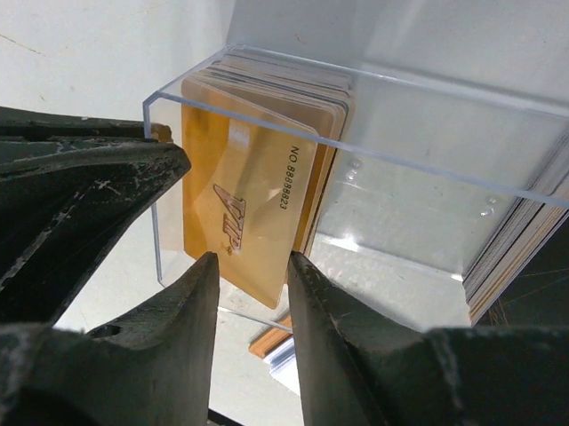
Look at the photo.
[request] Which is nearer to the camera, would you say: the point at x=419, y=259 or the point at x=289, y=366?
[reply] point at x=419, y=259
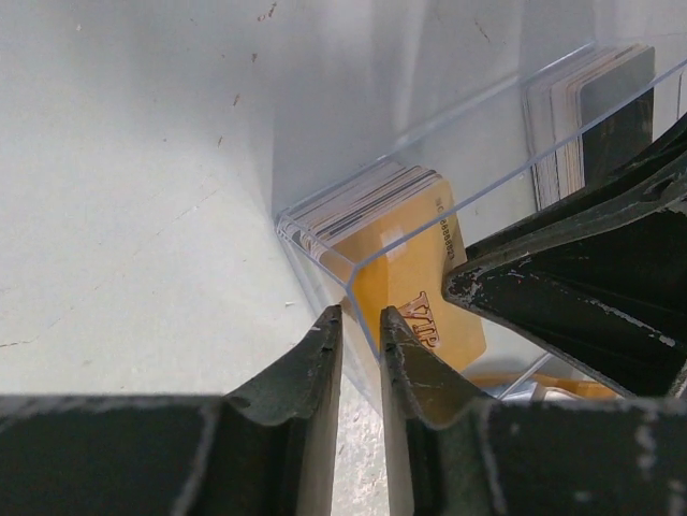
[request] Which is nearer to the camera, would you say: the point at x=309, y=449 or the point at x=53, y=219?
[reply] point at x=309, y=449
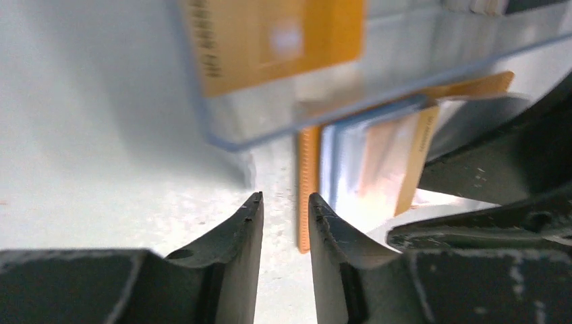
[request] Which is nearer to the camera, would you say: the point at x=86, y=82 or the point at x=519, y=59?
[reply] point at x=86, y=82
